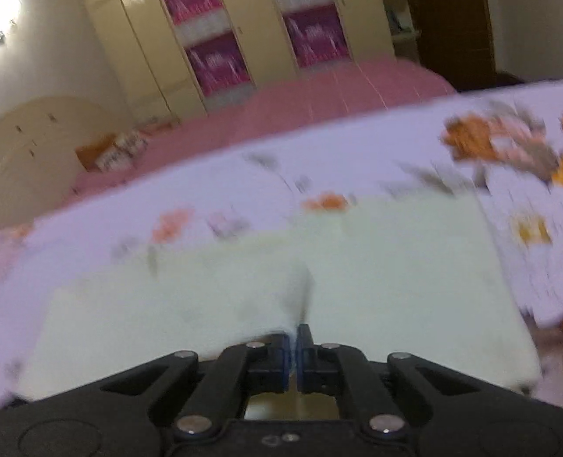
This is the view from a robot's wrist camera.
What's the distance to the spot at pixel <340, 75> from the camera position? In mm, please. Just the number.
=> 1636
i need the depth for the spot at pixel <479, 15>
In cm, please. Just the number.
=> 215.7
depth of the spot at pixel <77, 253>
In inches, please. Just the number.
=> 14.8
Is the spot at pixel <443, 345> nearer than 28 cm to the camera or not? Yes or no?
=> Yes
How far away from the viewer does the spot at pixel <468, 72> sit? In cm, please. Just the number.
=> 250.6
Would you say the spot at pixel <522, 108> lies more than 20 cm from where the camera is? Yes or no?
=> Yes
